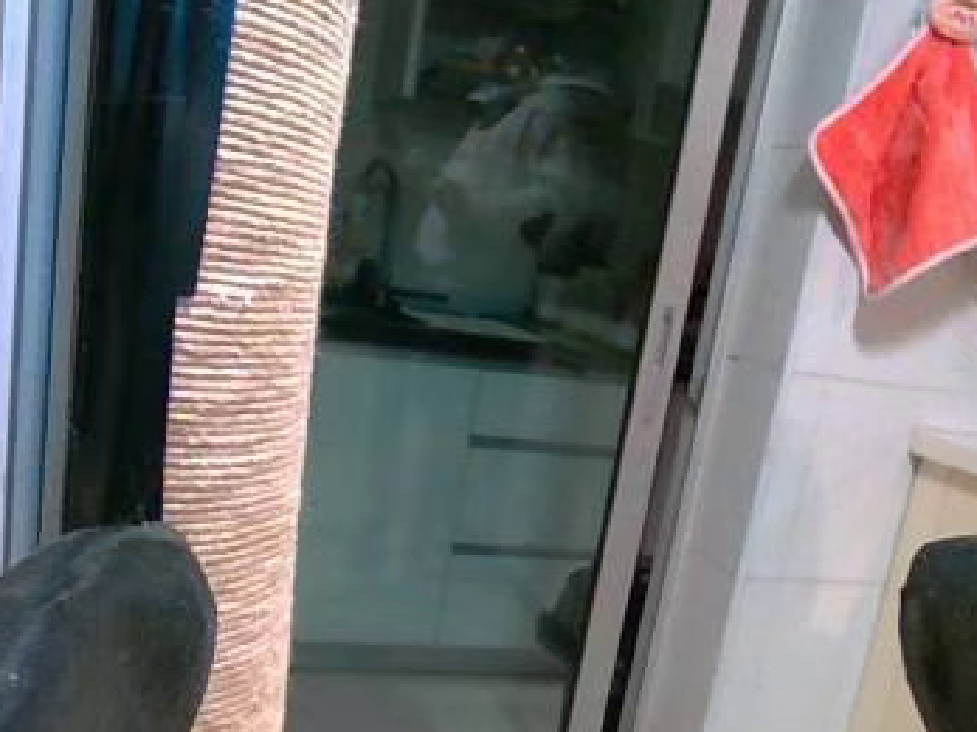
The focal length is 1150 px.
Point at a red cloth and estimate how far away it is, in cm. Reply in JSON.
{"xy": [910, 156], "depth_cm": 118.4}
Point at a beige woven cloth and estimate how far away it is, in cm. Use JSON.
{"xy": [235, 499], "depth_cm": 15.2}
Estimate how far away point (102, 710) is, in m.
0.078
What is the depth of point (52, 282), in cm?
13.6
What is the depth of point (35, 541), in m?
0.142
